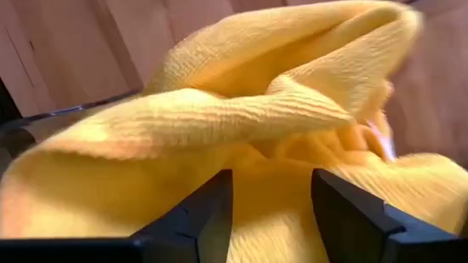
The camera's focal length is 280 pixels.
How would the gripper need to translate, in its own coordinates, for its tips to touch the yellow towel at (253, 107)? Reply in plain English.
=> Reaching the yellow towel at (253, 107) means the fingers travel 0.9 cm to the left, 3.1 cm up and 0.5 cm back.
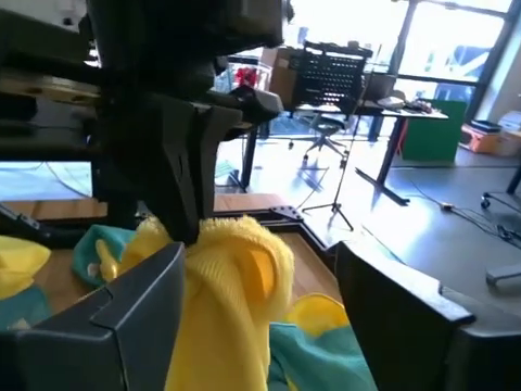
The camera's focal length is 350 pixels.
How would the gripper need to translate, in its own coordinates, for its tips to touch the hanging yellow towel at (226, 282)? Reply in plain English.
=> Reaching the hanging yellow towel at (226, 282) means the fingers travel 1.4 cm to the left, 4.4 cm down and 4.9 cm forward.
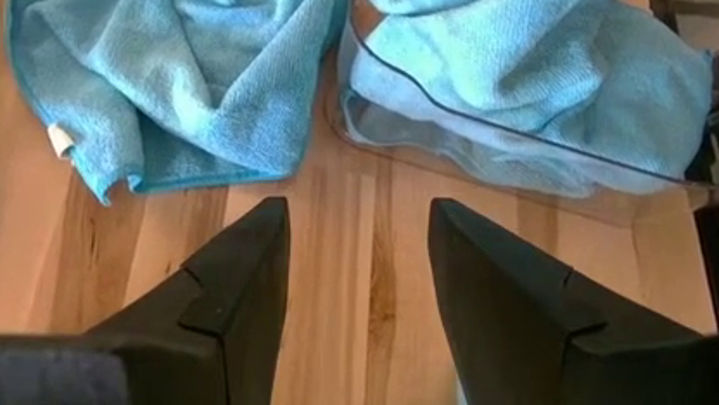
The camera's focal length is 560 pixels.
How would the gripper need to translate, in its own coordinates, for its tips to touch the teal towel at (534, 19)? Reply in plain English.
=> Reaching the teal towel at (534, 19) means the fingers travel 9.1 cm to the right, 1.5 cm up and 16.6 cm forward.
